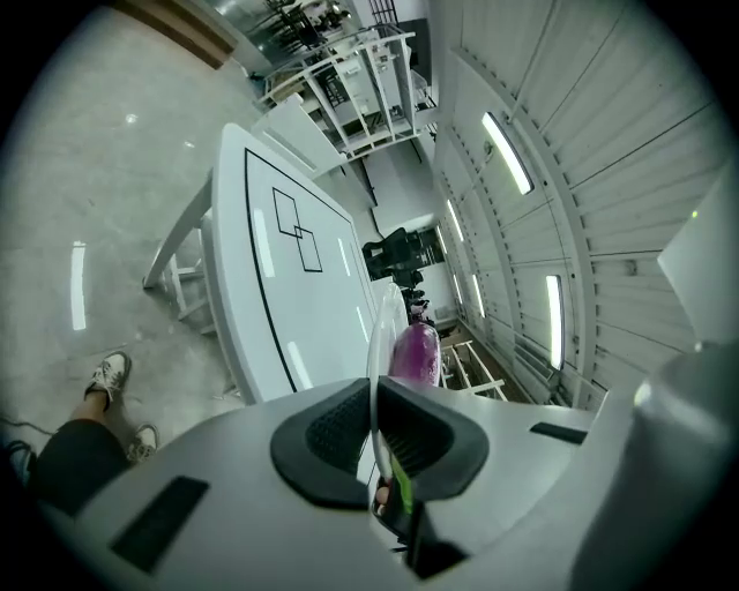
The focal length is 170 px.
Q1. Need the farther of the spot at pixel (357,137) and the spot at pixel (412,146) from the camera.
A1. the spot at pixel (412,146)

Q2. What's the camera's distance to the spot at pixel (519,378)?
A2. 2.60 m

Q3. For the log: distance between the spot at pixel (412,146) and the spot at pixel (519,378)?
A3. 6.03 m

